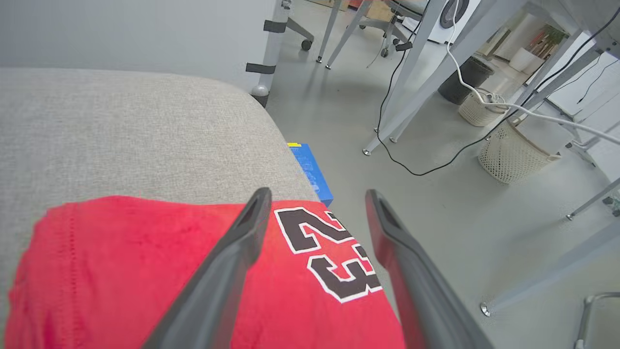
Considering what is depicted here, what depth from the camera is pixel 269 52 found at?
1.792 feet

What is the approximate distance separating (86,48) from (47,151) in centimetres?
32.7

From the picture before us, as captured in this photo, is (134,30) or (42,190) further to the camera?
(134,30)

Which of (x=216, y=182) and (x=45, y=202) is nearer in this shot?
(x=45, y=202)

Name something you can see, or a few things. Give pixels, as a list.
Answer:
- garment (145, 266)

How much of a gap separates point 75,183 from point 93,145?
0.149 ft

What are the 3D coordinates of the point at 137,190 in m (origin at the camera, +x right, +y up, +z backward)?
(-0.145, -0.015, -0.200)

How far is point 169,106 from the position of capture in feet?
0.952

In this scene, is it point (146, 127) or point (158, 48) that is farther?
point (158, 48)

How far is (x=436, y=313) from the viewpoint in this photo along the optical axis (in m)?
0.057

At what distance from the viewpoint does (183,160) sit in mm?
242

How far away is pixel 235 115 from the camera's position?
339mm

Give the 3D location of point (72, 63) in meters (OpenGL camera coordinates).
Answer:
(-0.415, 0.192, -0.398)

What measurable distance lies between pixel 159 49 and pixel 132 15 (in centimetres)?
6.7

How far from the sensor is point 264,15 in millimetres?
478

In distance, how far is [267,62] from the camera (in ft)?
1.845

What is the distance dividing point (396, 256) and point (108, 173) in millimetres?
236

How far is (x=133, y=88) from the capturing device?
288 mm
